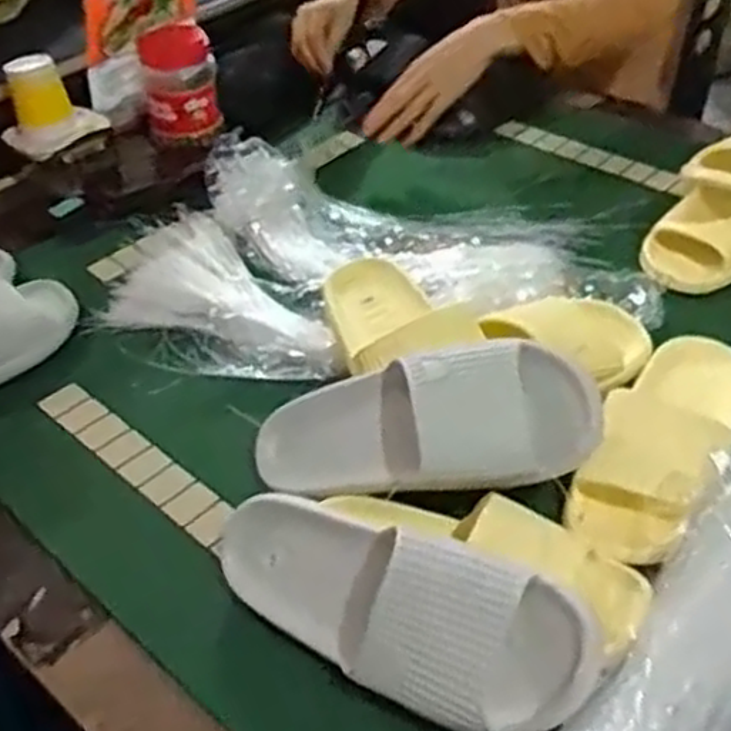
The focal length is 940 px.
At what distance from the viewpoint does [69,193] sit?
106.9 cm

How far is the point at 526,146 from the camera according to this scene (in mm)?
1119

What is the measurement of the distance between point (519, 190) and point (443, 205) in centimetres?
8.5

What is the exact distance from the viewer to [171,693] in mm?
624

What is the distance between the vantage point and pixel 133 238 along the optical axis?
995 millimetres

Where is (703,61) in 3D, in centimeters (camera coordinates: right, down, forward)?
(48.8, -43.8, 135.8)

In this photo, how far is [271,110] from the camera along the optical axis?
1.28m

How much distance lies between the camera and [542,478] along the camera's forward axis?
2.135 feet

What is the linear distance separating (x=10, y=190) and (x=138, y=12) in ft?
0.82

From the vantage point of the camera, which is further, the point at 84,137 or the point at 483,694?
the point at 84,137

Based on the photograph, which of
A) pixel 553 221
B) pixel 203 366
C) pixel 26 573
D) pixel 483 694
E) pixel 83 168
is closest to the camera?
pixel 483 694

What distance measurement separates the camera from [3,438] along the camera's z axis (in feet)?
2.61

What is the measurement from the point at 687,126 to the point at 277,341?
671 mm

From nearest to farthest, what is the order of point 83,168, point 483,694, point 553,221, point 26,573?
point 483,694
point 26,573
point 553,221
point 83,168

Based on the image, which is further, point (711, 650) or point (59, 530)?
point (59, 530)

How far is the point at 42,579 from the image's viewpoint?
2.239 feet

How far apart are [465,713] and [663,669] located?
119mm

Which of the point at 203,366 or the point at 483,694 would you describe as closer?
the point at 483,694

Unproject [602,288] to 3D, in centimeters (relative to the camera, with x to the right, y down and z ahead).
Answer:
(21.7, -7.1, 86.3)

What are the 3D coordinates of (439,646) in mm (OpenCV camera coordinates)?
(44, 166, 554)

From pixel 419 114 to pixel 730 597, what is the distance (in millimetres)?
671

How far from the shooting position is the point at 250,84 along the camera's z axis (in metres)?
1.24

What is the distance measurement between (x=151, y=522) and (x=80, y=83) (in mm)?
633
